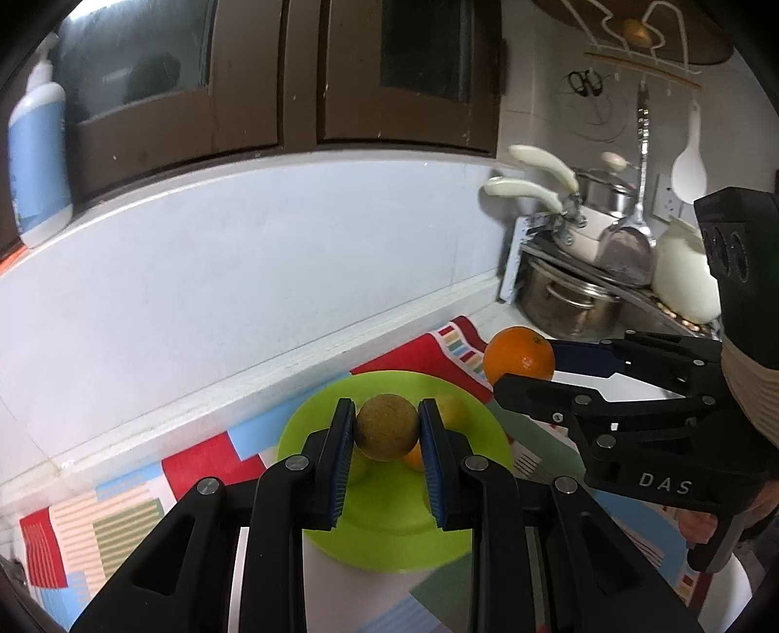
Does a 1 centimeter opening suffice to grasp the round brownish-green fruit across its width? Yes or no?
no
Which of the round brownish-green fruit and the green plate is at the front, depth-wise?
the round brownish-green fruit
